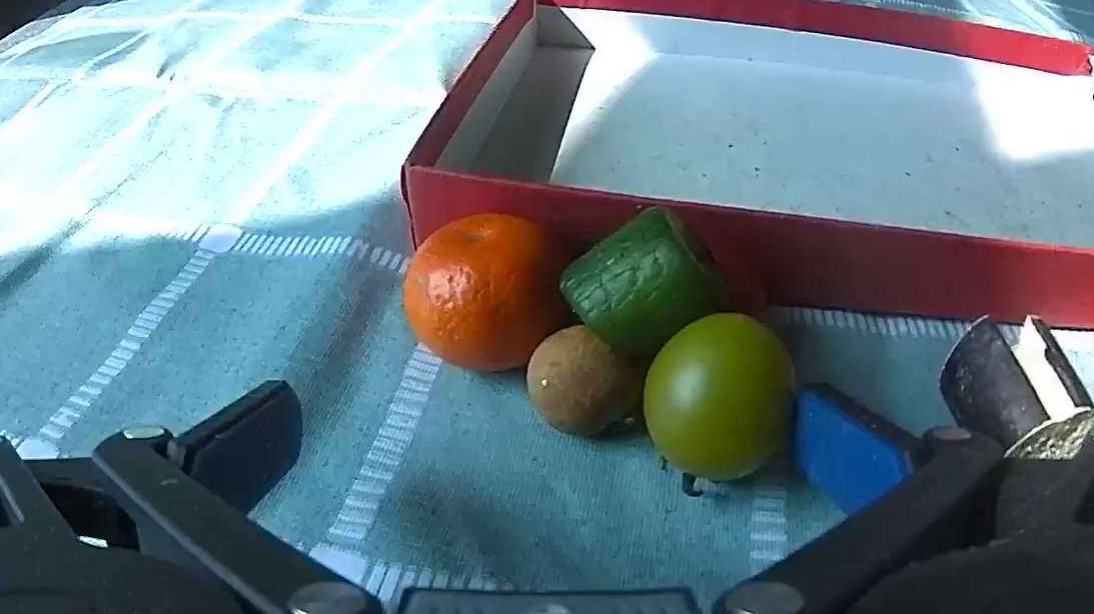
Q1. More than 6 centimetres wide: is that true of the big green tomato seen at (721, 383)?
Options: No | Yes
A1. No

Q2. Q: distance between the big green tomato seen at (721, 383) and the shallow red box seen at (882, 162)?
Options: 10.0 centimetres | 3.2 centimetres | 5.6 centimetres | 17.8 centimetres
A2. 17.8 centimetres

